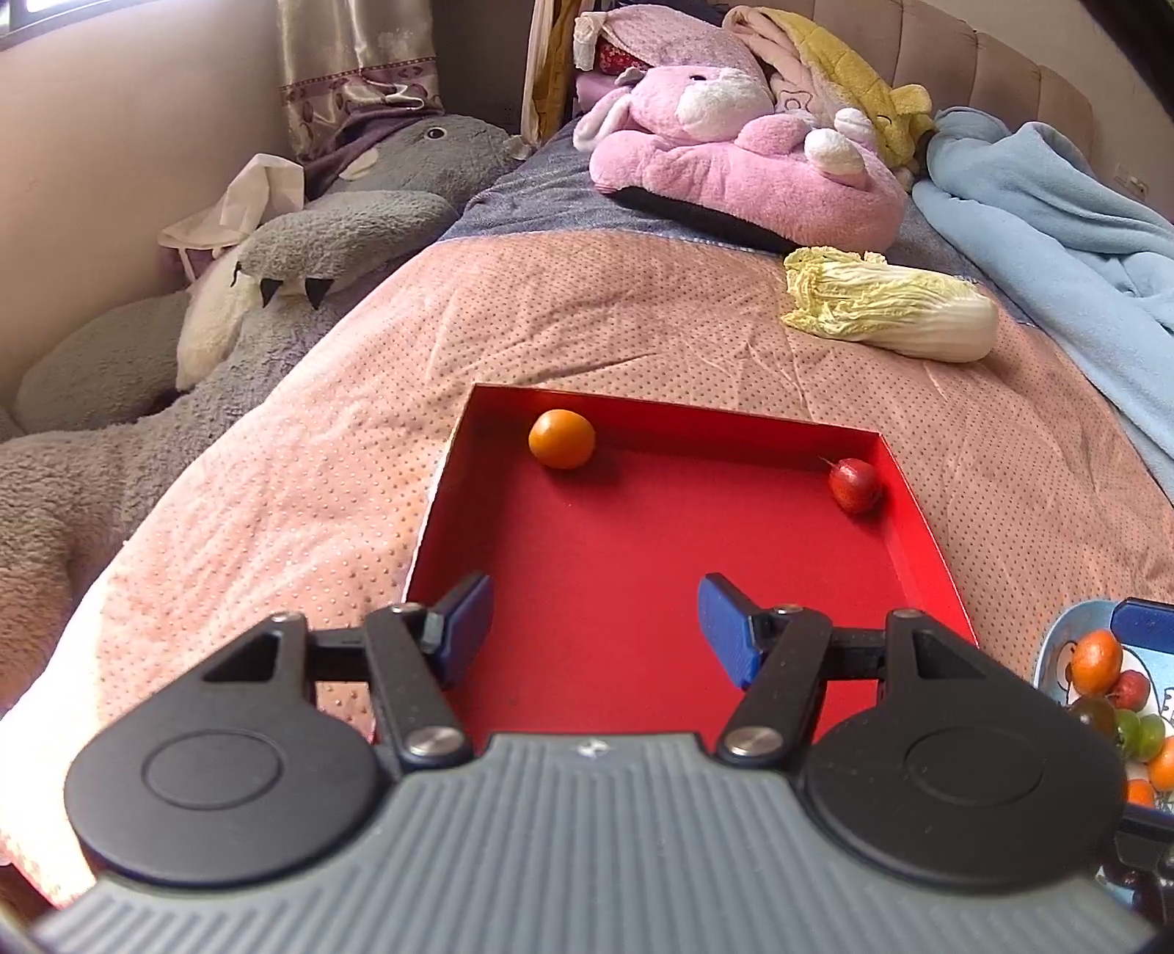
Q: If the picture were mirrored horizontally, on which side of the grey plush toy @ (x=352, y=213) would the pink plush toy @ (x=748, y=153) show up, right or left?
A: left
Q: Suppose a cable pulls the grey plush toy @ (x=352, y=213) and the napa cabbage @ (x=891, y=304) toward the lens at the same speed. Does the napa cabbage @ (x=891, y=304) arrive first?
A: yes
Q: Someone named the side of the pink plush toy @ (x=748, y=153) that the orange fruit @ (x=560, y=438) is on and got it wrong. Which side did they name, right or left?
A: right
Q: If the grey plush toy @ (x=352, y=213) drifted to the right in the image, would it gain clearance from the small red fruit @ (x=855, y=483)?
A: no
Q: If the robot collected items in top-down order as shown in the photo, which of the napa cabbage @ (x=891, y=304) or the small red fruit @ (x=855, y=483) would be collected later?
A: the small red fruit
